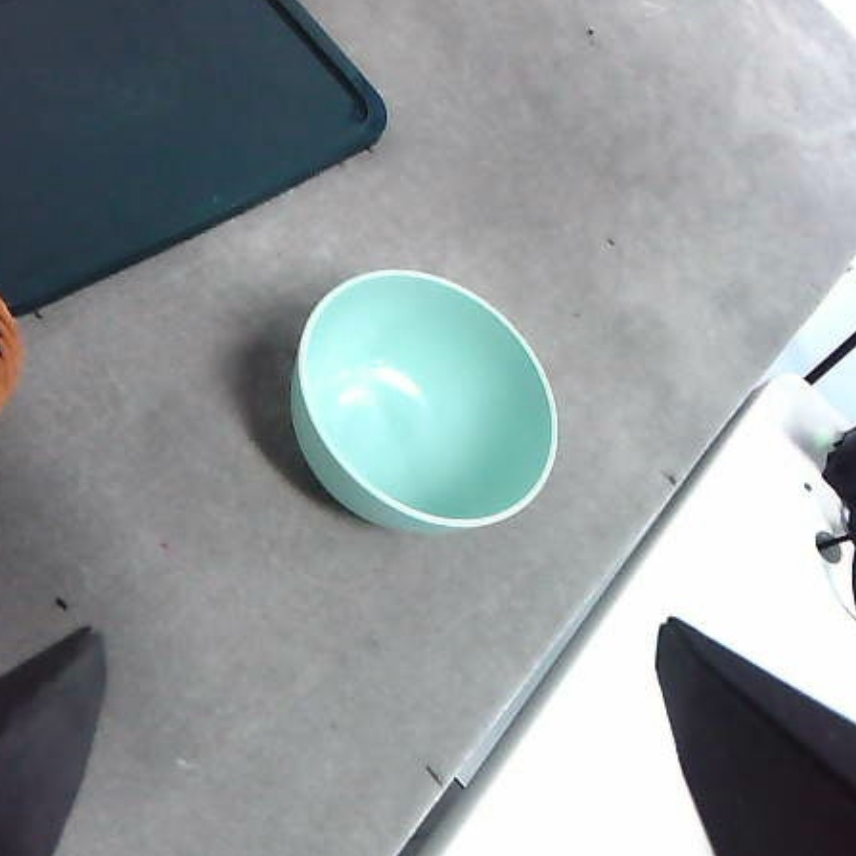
Q: Is the gripper to the left of the teal bowl at 422,397 in the image?
A: yep
Q: Is the gripper to the left of the black tray at 85,113 in the image?
A: nope
Q: Determine if the end effector, advanced 6 inches along its pointing direction, would still be short of the black tray at 85,113.
A: yep
Q: How much does the wrist need to advance for the fingertips to be even with the teal bowl at 422,397? Give it in inches.
A: 11.7 inches more.
